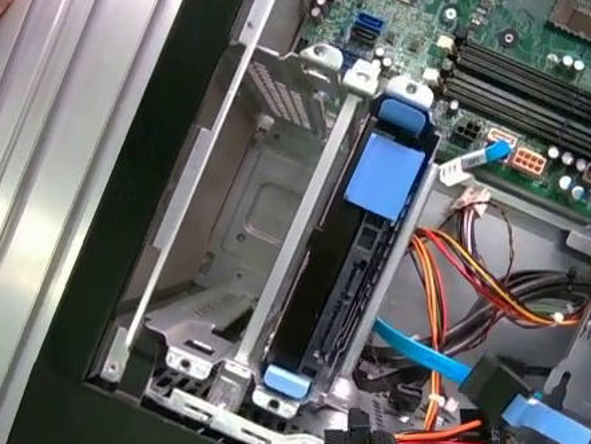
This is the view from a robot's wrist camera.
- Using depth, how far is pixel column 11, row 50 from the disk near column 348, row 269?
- 30.5 centimetres
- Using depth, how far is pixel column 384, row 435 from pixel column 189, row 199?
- 10.1 centimetres
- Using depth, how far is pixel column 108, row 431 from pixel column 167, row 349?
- 3.3 centimetres
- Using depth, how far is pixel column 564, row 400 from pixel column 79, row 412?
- 24.3 centimetres
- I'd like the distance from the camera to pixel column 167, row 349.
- 19.4 centimetres
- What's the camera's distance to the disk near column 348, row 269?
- 19.4 centimetres
